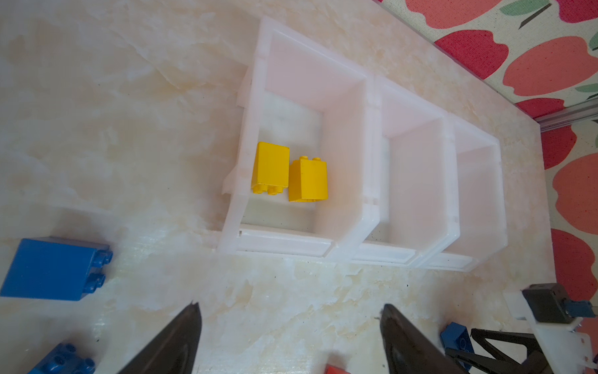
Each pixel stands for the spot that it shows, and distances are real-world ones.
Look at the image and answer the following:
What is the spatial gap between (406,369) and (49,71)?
11.59 inches

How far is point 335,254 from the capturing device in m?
0.227

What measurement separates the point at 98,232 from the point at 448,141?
366 millimetres

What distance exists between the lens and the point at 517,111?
22.59 inches

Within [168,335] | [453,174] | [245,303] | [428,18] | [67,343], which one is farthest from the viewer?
[428,18]

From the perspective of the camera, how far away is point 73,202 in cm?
16.7

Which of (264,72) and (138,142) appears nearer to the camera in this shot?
(264,72)

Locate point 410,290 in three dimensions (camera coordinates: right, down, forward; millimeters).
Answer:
(157, 138, 323)

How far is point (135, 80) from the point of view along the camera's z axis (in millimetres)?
199

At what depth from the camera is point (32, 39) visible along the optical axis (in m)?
0.169

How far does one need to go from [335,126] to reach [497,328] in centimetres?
45.4

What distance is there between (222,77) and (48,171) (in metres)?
0.165

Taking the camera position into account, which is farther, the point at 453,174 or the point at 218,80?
the point at 453,174

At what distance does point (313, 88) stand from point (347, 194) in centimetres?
11.5

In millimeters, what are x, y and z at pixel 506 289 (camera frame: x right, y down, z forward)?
(394, 181, 440)

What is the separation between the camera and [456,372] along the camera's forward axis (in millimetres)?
62

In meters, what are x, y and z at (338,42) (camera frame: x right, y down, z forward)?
(0.056, -0.195, 0.325)

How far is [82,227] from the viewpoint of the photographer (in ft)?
0.552

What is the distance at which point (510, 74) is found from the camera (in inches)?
21.39

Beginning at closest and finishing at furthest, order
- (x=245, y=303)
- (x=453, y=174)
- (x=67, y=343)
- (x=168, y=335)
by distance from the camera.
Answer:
(x=168, y=335), (x=67, y=343), (x=245, y=303), (x=453, y=174)

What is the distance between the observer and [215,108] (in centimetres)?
22.9

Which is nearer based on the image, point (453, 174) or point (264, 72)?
point (264, 72)
